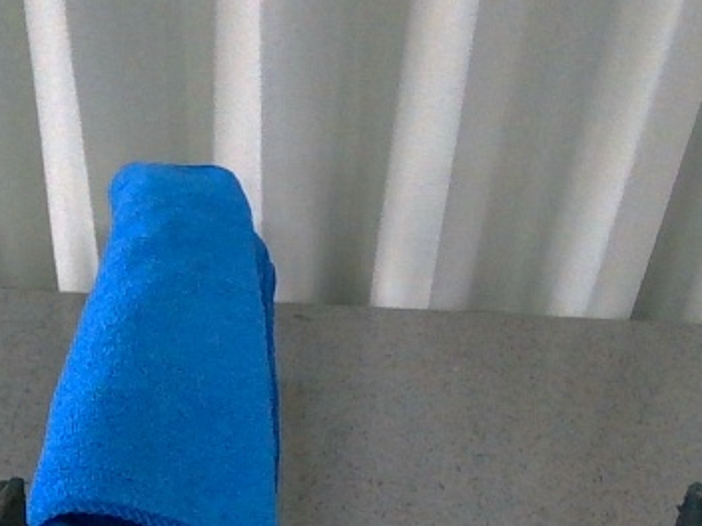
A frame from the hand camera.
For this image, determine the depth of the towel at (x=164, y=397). The distance from the camera to the towel at (x=164, y=397) is 314 mm.
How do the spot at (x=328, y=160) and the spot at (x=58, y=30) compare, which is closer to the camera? Of the spot at (x=328, y=160) and the spot at (x=58, y=30), the camera is closer to the spot at (x=58, y=30).
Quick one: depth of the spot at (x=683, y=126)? The spot at (x=683, y=126) lies at roughly 679 mm from the camera.
